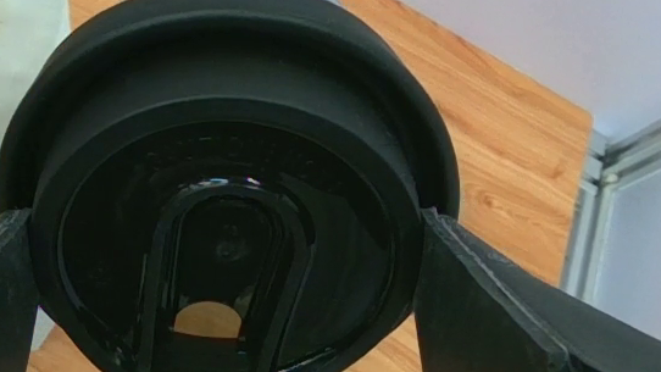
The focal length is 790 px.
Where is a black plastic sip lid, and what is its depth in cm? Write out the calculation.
Position in the image: (227, 162)
Edge pixels: (86, 22), (364, 353)
Size in pixels = sqrt((364 - 86)^2 + (353 - 22)^2) = 432 px
Real size ≈ 8.1 cm
Depth = focal length * real size / size in pixels = 790 * 8.1 / 432 = 14.8 cm
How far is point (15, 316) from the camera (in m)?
0.133
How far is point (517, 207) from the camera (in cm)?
70.4
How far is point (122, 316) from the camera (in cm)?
15.0
